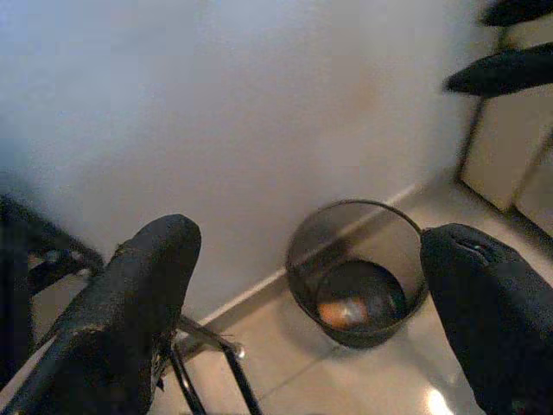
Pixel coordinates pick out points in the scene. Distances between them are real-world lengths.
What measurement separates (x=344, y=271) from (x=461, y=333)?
80.5cm

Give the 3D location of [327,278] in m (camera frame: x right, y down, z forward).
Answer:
(0.117, 0.173, 0.869)

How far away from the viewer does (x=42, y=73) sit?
297 millimetres

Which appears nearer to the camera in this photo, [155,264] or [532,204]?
[155,264]

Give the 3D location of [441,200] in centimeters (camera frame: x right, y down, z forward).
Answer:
(41.6, -2.0, 91.1)

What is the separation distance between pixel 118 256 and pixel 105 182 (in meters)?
0.37

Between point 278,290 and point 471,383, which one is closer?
point 471,383

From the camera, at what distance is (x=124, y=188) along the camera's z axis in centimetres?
42.1

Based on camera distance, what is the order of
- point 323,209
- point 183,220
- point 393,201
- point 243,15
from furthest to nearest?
point 393,201 → point 323,209 → point 243,15 → point 183,220

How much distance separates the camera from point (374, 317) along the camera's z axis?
80.4 cm

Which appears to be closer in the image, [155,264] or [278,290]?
[155,264]

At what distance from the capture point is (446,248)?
0.09 meters

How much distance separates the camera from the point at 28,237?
326 millimetres

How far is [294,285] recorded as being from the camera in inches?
28.17

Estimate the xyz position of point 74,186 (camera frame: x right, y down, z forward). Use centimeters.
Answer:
(-22.2, -2.3, 38.5)

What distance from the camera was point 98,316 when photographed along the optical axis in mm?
59

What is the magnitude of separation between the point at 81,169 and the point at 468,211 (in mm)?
851

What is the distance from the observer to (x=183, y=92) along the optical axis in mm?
377

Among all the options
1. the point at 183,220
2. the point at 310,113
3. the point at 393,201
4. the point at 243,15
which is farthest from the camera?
the point at 393,201

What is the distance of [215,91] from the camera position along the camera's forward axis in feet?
1.30

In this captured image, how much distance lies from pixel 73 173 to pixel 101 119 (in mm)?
69

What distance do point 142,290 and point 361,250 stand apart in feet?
2.77
